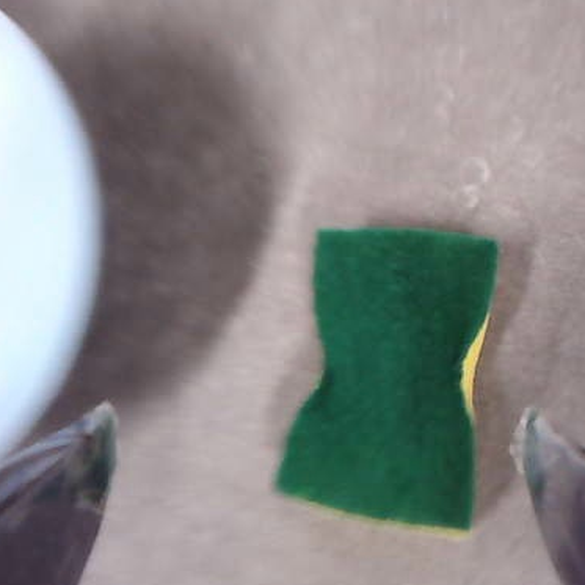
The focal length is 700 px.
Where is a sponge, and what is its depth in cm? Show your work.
Location: (380, 439)
Endpoints: (372, 517), (404, 229)
Apparent size = sqrt((404 - 372)**2 + (517 - 229)**2) = 290 px
True size ~ 9.9 cm
Depth = focal length * true size / apparent size = 700 * 9.9 / 290 = 23.9 cm
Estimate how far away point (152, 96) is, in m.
0.34
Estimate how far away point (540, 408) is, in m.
0.26
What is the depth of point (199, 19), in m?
0.35
